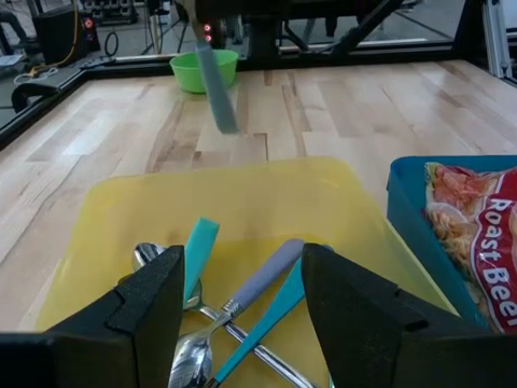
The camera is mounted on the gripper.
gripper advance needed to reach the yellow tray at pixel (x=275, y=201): 0.15 m
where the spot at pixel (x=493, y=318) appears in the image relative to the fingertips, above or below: Below
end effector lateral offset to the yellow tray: Right 0.04 m
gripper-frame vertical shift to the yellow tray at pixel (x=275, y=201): Down 0.04 m
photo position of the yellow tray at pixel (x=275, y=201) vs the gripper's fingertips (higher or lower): Higher
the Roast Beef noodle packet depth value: 0.18 m
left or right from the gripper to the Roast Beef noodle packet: Right
